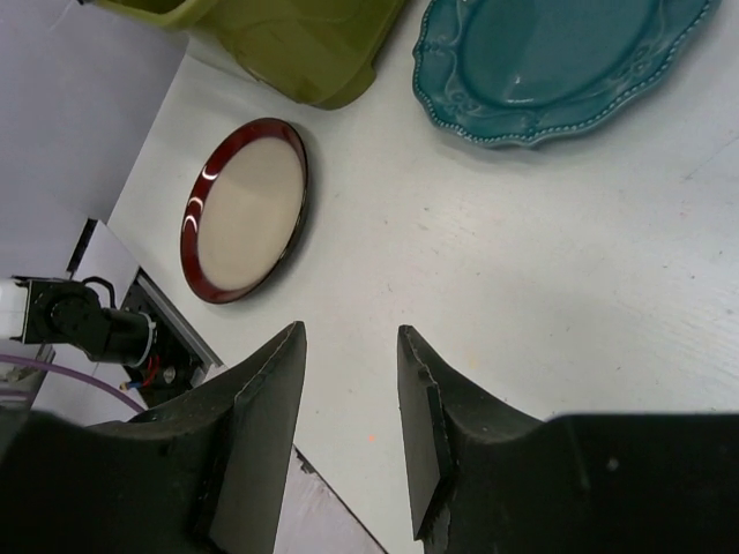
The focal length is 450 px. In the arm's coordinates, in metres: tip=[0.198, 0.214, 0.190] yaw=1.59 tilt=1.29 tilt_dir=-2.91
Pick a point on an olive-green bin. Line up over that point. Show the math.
Olive-green bin: pixel (312, 49)
Going straight down, the gripper lands at: (525, 385)
Offset right in the picture: about -0.109 m
Offset up in the picture: about 0.260 m
Picture right, in the arm's axes = (cos(yaw), sin(yaw)) = (cos(1.59), sin(1.59)) = (-0.019, 1.000)
Picture up, in the arm's axes = (-sin(yaw), cos(yaw)) = (-1.000, -0.019)
Move = offset right * picture right + offset up * picture up = -0.109 * (-0.019, 1.000) + 0.260 * (-1.000, -0.019) = (-0.258, -0.114) m
Goal = tip + move = (0.198, 0.214) + (-0.258, -0.114) = (-0.060, 0.100) m
Length of the move = sqrt((-0.258)^2 + (-0.114)^2) = 0.282 m
Lined up to begin with (within 0.02 m)? 0.282 >= 0.02, so no
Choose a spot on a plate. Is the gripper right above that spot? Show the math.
Plate: pixel (512, 72)
Going straight down, the gripper lands at: (525, 385)
Offset right in the picture: about 0.021 m (measured in the arm's xy plane; from this camera angle, the point appears left of the landing spot)
Offset up in the picture: about 0.222 m
Picture right, in the arm's axes = (cos(yaw), sin(yaw)) = (cos(1.59), sin(1.59)) = (-0.019, 1.000)
Picture up, in the arm's axes = (-sin(yaw), cos(yaw)) = (-1.000, -0.019)
Move = offset right * picture right + offset up * picture up = 0.021 * (-0.019, 1.000) + 0.222 * (-1.000, -0.019) = (-0.222, 0.017) m
Goal = tip + move = (0.198, 0.214) + (-0.222, 0.017) = (-0.024, 0.231) m
Length of the move = sqrt((-0.222)^2 + 0.017^2) = 0.223 m
Lined up (within 0.02 m)? 0.223 >= 0.02, so no
